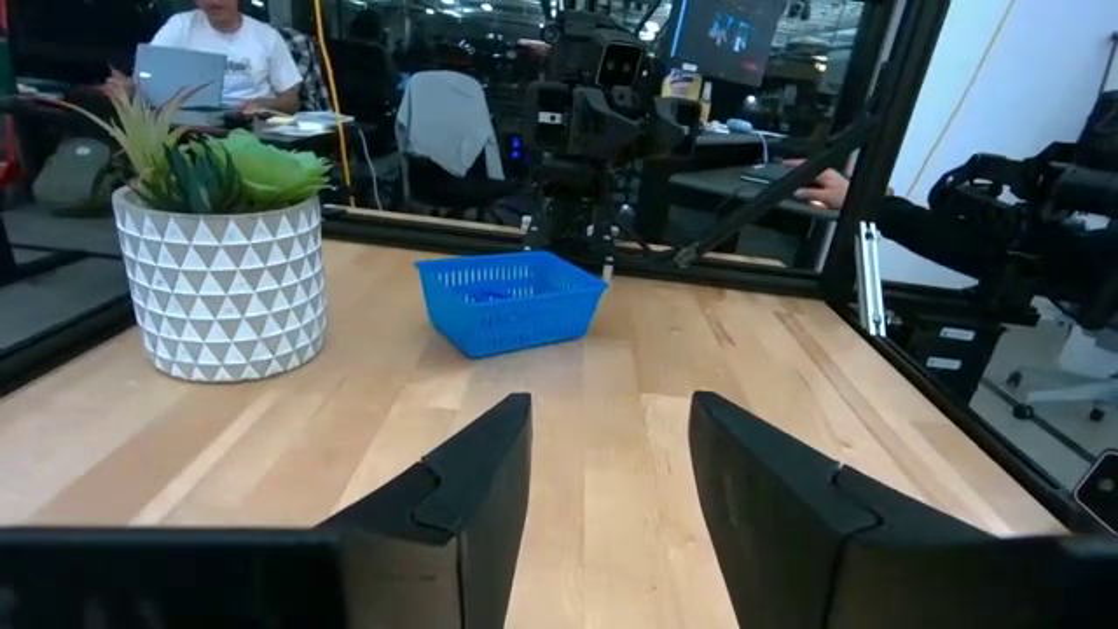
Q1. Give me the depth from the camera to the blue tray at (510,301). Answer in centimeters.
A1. About 48.7 cm.

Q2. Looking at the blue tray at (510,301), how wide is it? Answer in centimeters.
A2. 16.5 cm, roughly.

